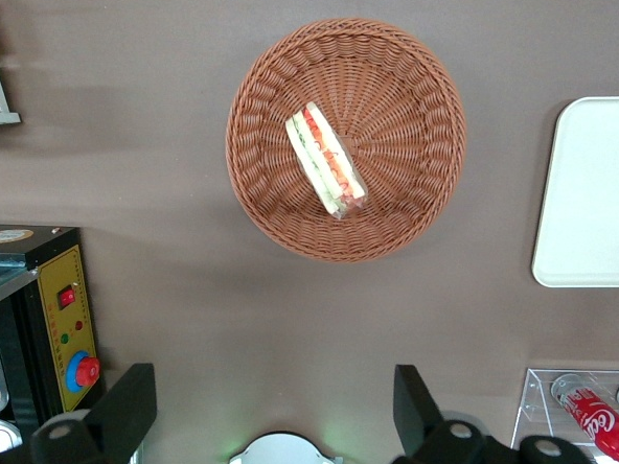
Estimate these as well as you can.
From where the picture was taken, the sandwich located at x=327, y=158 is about 465 mm away.
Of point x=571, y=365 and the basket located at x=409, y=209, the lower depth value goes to the basket located at x=409, y=209.
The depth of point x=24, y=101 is 543 mm.
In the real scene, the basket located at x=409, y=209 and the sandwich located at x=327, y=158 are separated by 149 mm, point to point.
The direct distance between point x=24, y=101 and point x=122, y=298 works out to 304 mm.
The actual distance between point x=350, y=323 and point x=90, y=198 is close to 428 mm.
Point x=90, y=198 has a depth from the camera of 580 mm.
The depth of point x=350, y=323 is 630 mm.
